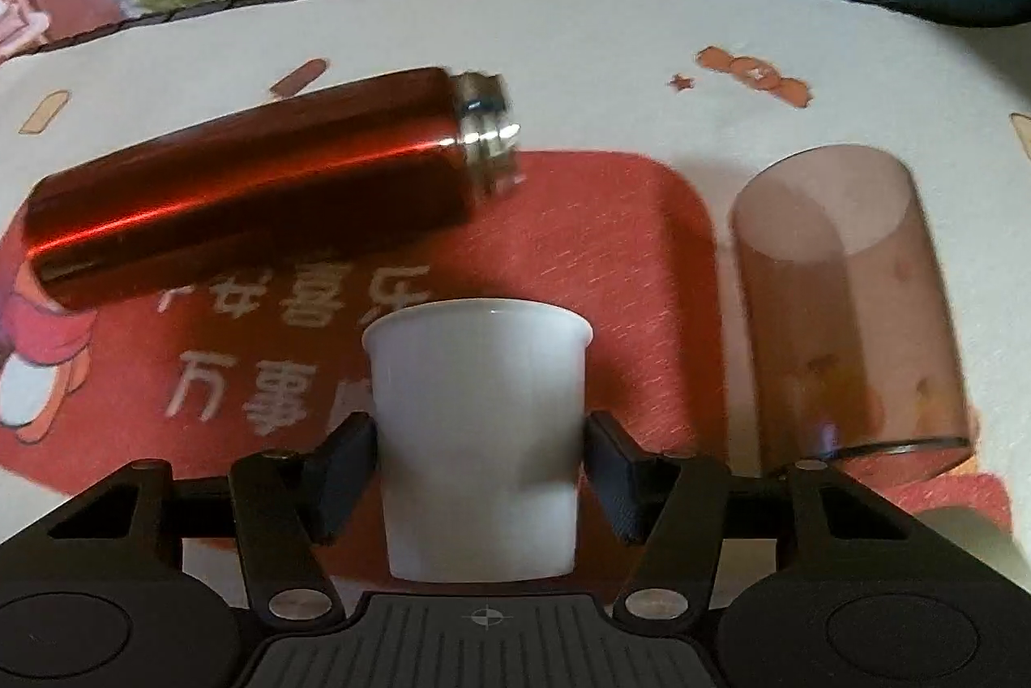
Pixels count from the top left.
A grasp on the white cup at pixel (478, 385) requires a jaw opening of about 4.4 centimeters.
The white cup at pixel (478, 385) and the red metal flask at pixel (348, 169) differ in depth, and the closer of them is the white cup.
